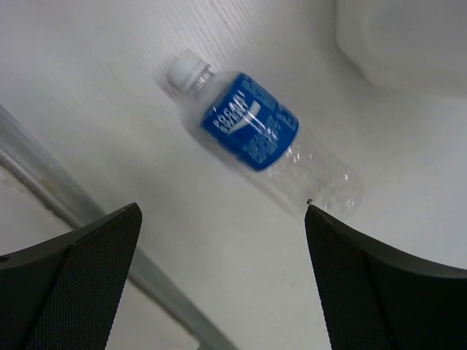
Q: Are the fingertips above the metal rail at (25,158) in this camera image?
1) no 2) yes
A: 1) no
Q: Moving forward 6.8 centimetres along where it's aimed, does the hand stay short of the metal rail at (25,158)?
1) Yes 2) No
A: 1) Yes
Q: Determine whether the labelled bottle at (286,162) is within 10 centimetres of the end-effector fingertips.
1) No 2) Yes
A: 1) No
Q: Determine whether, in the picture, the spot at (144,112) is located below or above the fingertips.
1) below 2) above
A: 2) above
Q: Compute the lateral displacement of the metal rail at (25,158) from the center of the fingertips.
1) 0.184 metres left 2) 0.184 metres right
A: 1) 0.184 metres left
